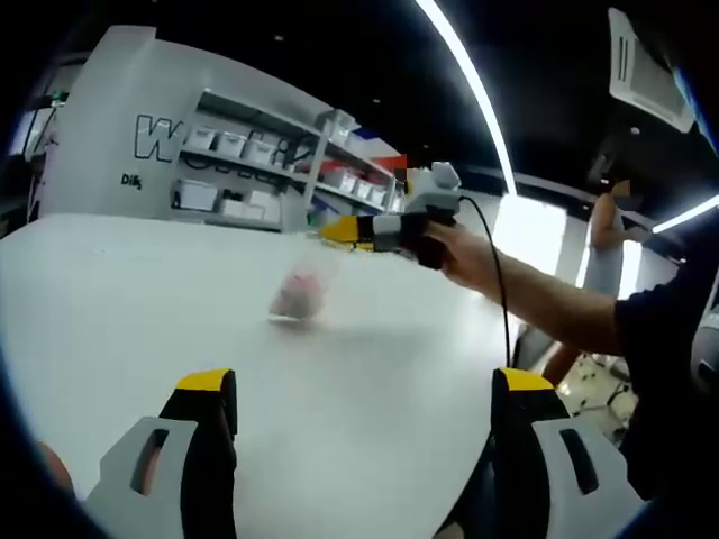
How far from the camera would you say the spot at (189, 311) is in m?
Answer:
0.243 m
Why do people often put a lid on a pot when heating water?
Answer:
A lid traps heat and steam, so the water boils sooner.
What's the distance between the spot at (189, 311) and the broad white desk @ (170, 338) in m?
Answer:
0.070 m
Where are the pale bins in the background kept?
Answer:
On the wall shelves
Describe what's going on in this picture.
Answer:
A wide-angle view looks across a white surface in a room with a dark ceiling and bright strip lights. On the right, a person's arm reaches out with a handheld device that has a yellow tip, near a blurry pinkish object. Shelves with pale bins stand against the far wall, and two open gripper jaws show at the bottom.
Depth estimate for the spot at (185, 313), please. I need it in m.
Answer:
0.236 m
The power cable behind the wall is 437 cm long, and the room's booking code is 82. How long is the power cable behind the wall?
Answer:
The power cable behind the wall is 437 cm long.
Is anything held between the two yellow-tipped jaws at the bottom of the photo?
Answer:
No, the two jaws are wide open with nothing held between them.
